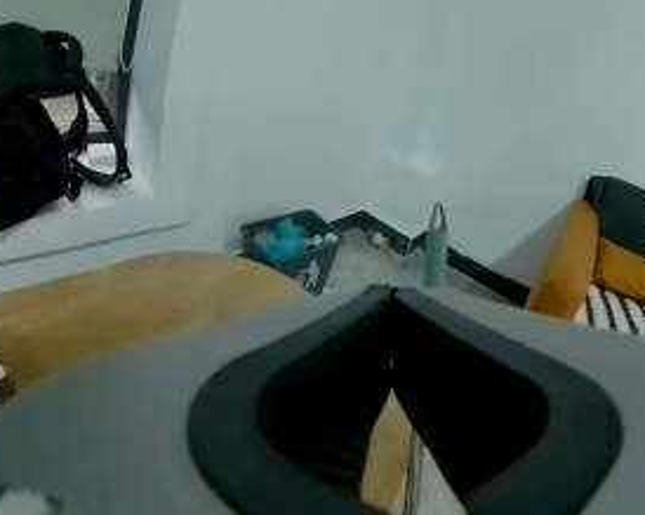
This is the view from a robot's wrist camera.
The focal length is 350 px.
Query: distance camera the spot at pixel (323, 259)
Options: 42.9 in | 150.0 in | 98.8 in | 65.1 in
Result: 42.9 in
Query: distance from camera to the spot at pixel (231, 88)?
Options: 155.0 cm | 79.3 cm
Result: 79.3 cm
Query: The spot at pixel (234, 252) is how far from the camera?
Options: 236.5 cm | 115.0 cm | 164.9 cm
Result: 115.0 cm
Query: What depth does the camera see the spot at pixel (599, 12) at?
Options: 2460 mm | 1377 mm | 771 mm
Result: 771 mm
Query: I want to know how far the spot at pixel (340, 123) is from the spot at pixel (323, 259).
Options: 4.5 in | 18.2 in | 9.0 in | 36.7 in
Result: 18.2 in
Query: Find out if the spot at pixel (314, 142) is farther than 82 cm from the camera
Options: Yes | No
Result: Yes
